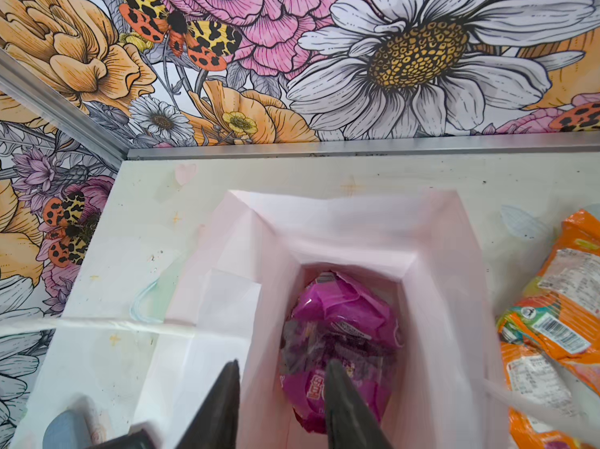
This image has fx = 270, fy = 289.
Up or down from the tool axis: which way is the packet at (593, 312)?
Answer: down
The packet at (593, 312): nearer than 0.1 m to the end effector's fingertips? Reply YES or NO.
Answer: NO
